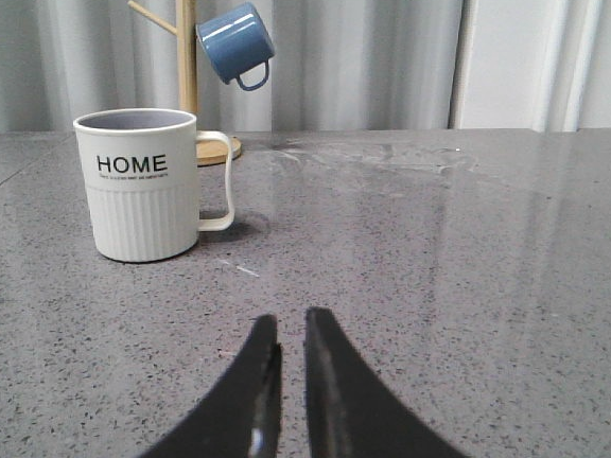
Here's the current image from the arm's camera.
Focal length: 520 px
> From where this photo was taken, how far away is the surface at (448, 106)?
From the viewpoint of this photo, the surface at (448, 106) is 31.4 in away.
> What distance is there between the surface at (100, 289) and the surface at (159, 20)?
The estimated distance from the surface at (159, 20) to the surface at (100, 289) is 14.7 in.
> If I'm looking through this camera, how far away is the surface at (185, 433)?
The surface at (185, 433) has a depth from the camera of 2.8 in.
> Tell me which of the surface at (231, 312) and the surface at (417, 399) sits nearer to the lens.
Comparing the surface at (231, 312) with the surface at (417, 399), the nearer to the camera is the surface at (417, 399).
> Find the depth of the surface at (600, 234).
Judging by eye, the surface at (600, 234) is 17.5 in from the camera.
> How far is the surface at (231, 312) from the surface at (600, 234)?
Going straight from the surface at (231, 312) to the surface at (600, 234) covers 12.6 in.
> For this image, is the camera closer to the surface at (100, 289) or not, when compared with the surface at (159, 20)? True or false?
True
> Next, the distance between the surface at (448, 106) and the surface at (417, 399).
From the surface at (448, 106) to the surface at (417, 399) it is 24.8 in.
